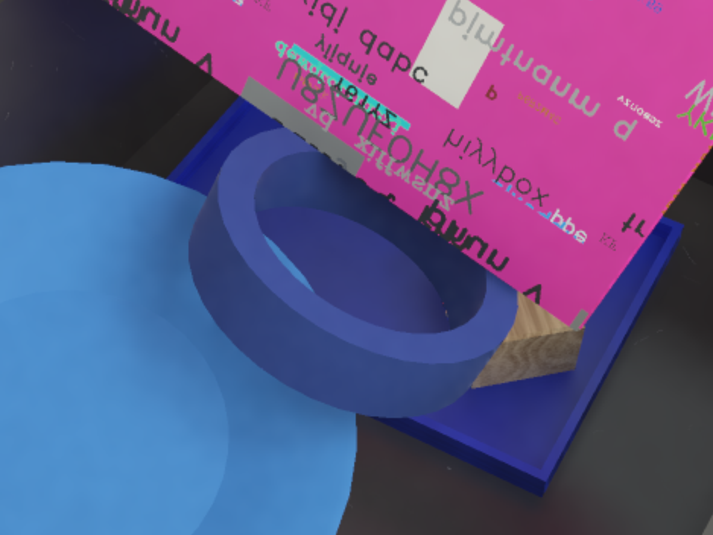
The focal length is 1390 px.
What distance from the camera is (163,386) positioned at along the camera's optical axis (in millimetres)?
419

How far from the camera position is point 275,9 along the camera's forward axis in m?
0.416

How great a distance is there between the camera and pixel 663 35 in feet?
1.193

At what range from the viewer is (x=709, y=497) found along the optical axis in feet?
1.612

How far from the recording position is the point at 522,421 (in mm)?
507

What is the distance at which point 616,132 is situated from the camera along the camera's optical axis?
1.254 ft

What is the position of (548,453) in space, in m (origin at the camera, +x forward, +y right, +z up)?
(0.499, 0.070, -0.068)

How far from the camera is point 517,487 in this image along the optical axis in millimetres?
493

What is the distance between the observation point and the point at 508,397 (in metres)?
0.514

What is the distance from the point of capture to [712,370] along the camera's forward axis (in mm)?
527
